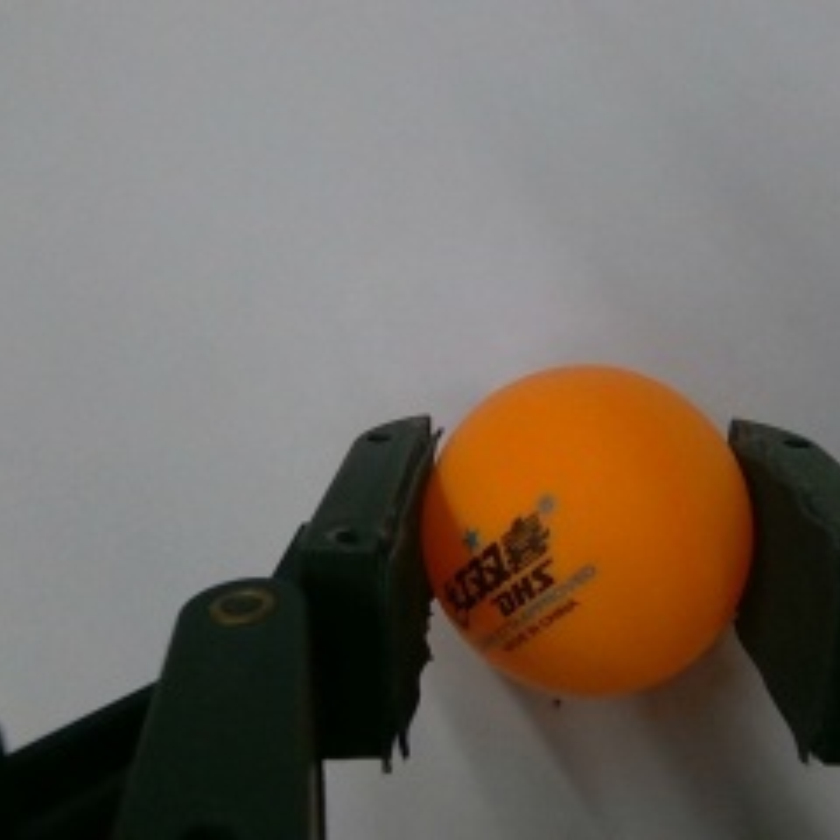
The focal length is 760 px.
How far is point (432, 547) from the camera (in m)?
0.081
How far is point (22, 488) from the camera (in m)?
0.135
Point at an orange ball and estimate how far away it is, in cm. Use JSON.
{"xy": [589, 505], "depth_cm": 6.8}
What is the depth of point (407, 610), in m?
0.078
